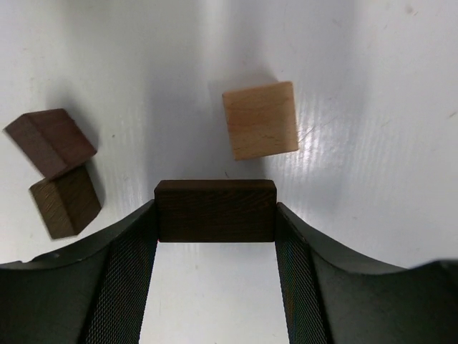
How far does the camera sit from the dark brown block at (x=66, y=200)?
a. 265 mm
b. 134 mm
b.
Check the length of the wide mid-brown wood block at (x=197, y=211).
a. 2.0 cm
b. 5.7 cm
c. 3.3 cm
b.
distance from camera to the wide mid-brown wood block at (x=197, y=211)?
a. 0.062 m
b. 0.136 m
b.
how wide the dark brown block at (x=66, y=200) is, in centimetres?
2.9 cm
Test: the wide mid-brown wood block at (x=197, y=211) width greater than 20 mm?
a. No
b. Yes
b.
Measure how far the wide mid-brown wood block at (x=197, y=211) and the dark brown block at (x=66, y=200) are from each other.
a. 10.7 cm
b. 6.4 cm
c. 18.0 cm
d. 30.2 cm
b.
